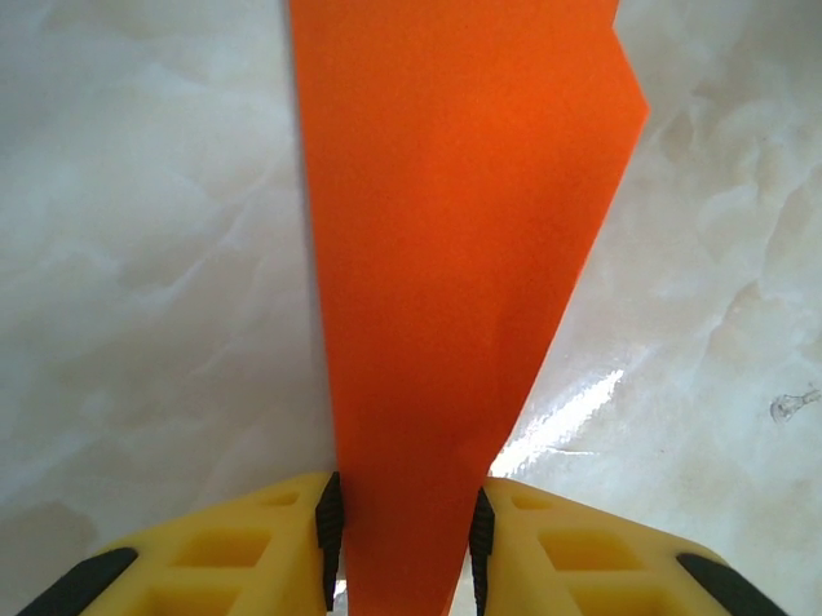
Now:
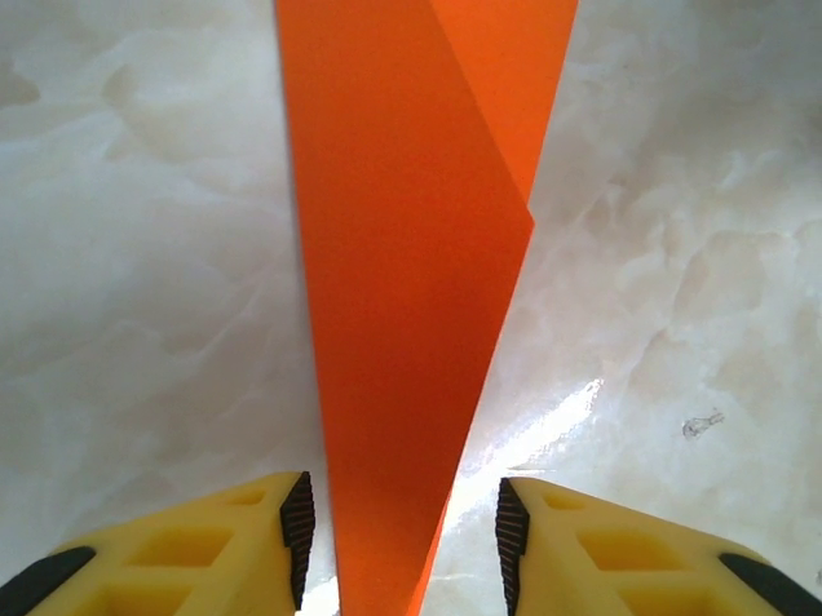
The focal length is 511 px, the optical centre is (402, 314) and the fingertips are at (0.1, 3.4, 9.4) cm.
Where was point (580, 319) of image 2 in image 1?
[651, 266]
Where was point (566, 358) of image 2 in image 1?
[632, 314]
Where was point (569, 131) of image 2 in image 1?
[646, 25]
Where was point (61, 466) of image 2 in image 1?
out of view
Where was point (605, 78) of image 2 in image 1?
out of view
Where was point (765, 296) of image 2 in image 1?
out of view
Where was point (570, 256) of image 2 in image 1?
[641, 185]
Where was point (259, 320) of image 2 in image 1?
[245, 250]
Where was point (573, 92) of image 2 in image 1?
out of view
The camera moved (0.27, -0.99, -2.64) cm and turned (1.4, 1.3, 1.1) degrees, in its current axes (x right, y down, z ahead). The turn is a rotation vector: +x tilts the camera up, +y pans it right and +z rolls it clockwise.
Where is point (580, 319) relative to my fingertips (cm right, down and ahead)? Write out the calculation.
In image 1: (651, 266)
Lens distortion: small
With the camera's turn undone = (651, 266) rotated by (-1.4, -1.3, -1.1) degrees = (635, 274)
Disparity in x = 635 - 580 = 55 px
Pixels from centre = 635 - 402 = 233 px
Depth = (focal length * move right - pixels from centre * move ahead) / disparity = (511 * 0.27 - 233 * (-2.64)) / 55 = (137.97 - (-615.12)) / 55 = 753.09 / 55 = 13.7 cm
Right of the camera = (x - centre x) * depth / focal length = (580 - 402) * 13.7 / 511 = 4.8 cm
Down from the camera = (y - centre y) * depth / focal length = (319 - 314) * 13.7 / 511 = 0.1 cm
From the fingertips = (right, down, depth) - fingertips = (4.8, 0.1, 13.7) - (0.1, 3.4, 9.4) = (4.7, -3.3, 4.3) cm
Between the fingers? no
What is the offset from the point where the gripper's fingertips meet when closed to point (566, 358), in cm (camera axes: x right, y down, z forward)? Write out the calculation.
In image 1: (632, 314)
Lens distortion: small
With the camera's turn undone = (632, 314) rotated by (-1.4, -1.3, -1.1) degrees = (618, 322)
Disparity in x = 618 - 566 = 52 px
Pixels from centre = 618 - 402 = 216 px
Depth = (focal length * move right - pixels from centre * move ahead) / disparity = (511 * 0.27 - 216 * (-2.64)) / 52 = (137.97 - (-570.24)) / 52 = 708.21 / 52 = 13.6 cm
Right of the camera = (x - centre x) * depth / focal length = (566 - 402) * 13.6 / 511 = 4.4 cm
Down from the camera = (y - centre y) * depth / focal length = (358 - 314) * 13.6 / 511 = 1.2 cm
From the fingertips = (right, down, depth) - fingertips = (4.4, 1.2, 13.6) - (0.1, 3.4, 9.4) = (4.3, -2.2, 4.2) cm
Between the fingers? no
